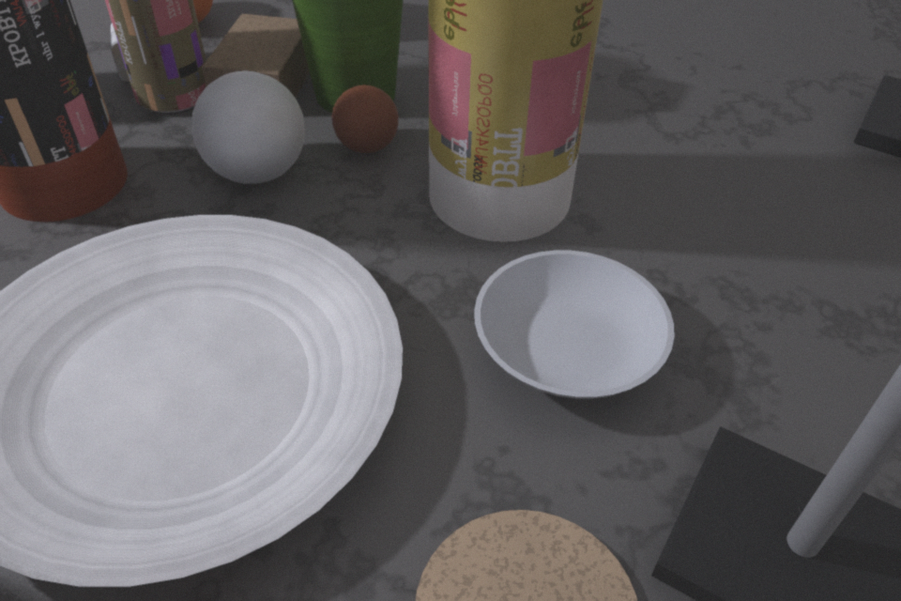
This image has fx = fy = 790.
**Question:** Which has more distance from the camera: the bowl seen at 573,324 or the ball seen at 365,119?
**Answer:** the ball

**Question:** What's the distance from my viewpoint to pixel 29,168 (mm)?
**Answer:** 443 millimetres

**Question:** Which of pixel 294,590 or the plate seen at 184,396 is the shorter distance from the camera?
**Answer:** pixel 294,590

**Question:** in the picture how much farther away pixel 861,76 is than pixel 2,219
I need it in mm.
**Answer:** 131 millimetres

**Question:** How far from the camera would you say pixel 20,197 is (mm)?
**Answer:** 458 millimetres

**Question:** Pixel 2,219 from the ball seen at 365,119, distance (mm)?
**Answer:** 224 millimetres

